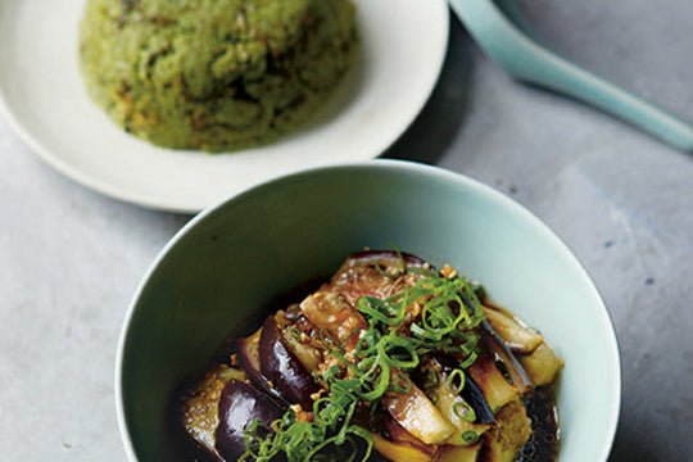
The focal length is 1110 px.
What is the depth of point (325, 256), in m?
0.430
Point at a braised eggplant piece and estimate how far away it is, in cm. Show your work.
Position in the image: (284, 366)
Opposite edges: (262, 326), (307, 406)
Size in pixels = sqrt((307 - 262)^2 + (406 - 326)^2) = 92 px
Physical size ≈ 3.1 cm
Depth = focal length * physical size / size in pixels = 1110 * 3.1 / 92 = 37.4 cm
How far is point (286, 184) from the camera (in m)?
0.397
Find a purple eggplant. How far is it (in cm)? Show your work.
Position in the image: (375, 275)
Opposite edges: (324, 286), (429, 265)
Size in pixels = sqrt((429 - 324)^2 + (286 - 265)^2) = 107 px
Physical size ≈ 4.0 cm
Depth = focal length * physical size / size in pixels = 1110 * 4.0 / 107 = 41.5 cm
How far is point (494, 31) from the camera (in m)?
0.543
